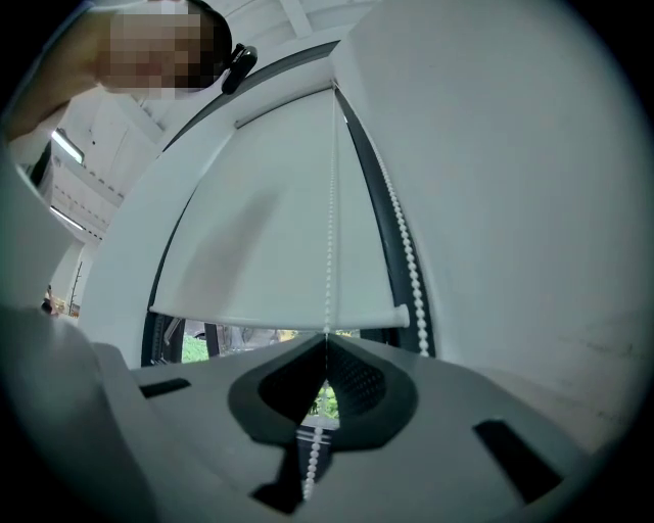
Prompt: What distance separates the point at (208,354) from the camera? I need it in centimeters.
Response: 49.1 cm.

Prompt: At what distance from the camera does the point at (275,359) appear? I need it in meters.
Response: 0.069 m.

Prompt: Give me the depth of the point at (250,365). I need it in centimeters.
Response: 6.0 cm.

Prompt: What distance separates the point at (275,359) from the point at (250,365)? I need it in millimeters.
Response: 13 mm.

